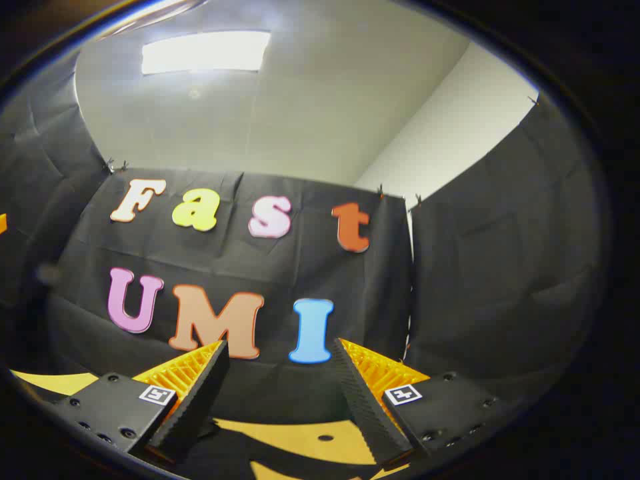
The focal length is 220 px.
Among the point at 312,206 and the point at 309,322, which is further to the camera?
the point at 312,206

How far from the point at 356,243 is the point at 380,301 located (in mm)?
243

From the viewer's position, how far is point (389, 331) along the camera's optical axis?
0.68 m

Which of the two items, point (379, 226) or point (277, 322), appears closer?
point (277, 322)

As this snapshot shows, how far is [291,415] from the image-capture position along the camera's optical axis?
1.438ft

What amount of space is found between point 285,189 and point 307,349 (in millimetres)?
636

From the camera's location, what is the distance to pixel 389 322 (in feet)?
2.28

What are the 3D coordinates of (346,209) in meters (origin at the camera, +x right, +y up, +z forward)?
(0.103, 0.132, 0.831)

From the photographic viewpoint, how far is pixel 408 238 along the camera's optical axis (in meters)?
0.85

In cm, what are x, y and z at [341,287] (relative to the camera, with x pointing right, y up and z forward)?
(7.2, -17.3, 70.3)

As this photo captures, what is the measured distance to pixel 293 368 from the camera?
543 millimetres

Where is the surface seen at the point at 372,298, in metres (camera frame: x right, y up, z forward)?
(0.180, -0.212, 0.694)

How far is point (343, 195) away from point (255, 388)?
0.82m

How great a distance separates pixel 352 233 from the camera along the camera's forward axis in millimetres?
790

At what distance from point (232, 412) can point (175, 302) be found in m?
0.42

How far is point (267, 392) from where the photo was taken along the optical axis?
0.47 meters

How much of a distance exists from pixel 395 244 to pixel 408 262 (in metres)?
0.10

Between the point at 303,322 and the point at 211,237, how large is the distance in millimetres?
428

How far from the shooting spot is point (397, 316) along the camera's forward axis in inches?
28.24

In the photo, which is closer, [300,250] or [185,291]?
[185,291]

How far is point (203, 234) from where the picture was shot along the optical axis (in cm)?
65.1
